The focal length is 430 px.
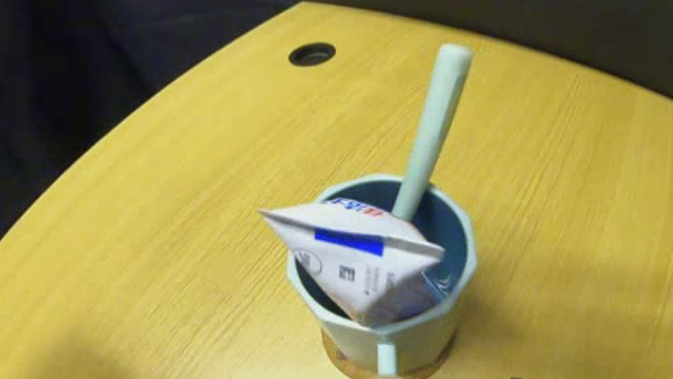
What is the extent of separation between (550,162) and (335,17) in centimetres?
39.4

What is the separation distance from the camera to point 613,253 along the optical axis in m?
0.246

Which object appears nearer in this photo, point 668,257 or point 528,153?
point 668,257

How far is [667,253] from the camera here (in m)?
0.236

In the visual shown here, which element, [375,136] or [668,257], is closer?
[668,257]

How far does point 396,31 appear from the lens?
49.7cm

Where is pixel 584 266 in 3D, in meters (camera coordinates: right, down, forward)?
(0.169, 0.059, 0.245)

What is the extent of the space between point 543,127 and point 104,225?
0.421m

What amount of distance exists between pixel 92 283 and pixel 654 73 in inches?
23.41

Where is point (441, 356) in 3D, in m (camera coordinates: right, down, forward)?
(0.059, 0.111, 0.220)

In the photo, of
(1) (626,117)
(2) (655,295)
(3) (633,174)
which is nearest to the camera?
(2) (655,295)

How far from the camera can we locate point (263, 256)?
29.2cm

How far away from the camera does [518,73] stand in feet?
1.335

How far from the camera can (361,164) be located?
34.1 cm

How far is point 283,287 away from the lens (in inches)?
10.73

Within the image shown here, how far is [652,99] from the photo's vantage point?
0.356 metres

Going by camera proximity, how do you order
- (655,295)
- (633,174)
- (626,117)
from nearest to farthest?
(655,295)
(633,174)
(626,117)

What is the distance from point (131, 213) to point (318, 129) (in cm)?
19.5

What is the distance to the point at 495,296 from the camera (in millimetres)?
243

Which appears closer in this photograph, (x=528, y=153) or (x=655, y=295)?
(x=655, y=295)

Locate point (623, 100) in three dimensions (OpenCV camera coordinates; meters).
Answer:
(0.300, -0.116, 0.360)

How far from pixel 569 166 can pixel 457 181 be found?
0.102 metres

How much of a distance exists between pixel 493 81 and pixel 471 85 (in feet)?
0.088
